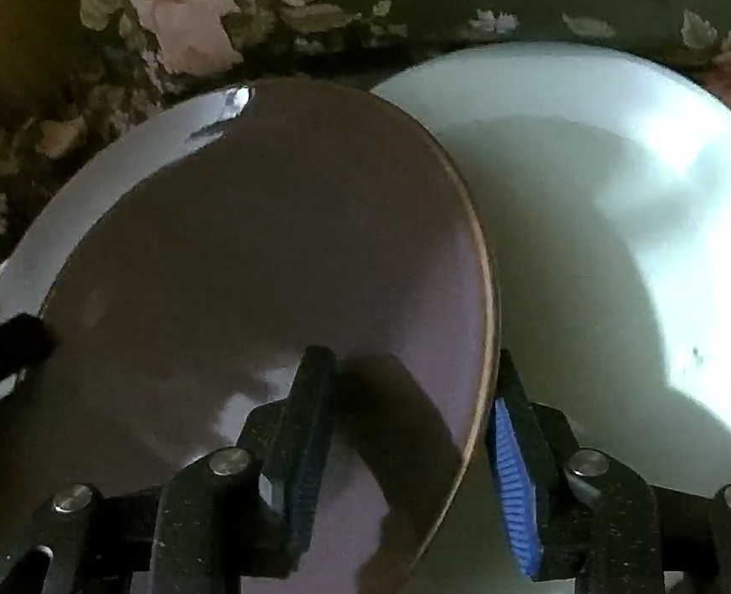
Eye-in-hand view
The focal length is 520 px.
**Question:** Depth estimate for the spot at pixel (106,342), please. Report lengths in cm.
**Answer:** 17.0

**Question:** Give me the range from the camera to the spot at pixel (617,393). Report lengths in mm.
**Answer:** 129

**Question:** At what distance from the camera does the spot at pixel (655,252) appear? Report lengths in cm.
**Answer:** 13.8

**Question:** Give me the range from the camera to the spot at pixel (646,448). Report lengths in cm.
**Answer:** 12.0

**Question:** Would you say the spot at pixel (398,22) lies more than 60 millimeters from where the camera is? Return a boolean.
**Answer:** true

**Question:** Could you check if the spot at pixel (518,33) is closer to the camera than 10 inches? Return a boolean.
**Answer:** true

